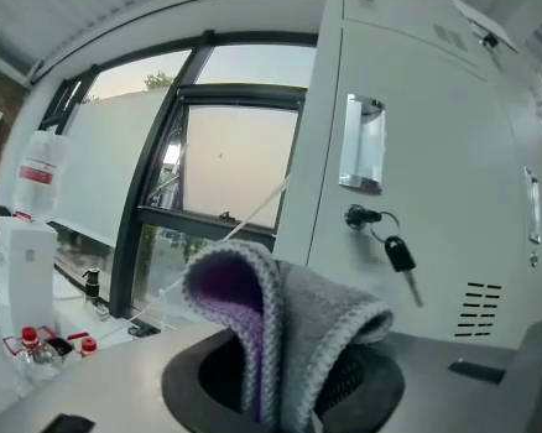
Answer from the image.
<question>Point to a door, then give the depth in inches.</question>
<answer>(431, 192), 5.9 inches</answer>
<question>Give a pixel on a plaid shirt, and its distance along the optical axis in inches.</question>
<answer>I can't tell, because I don't see any plaid shirt.</answer>
<question>What's farther from the viewpoint: the surface at (275, 170) or the surface at (318, 76)? Reply in plain English.</question>
<answer>The farther one is the surface at (275, 170).</answer>
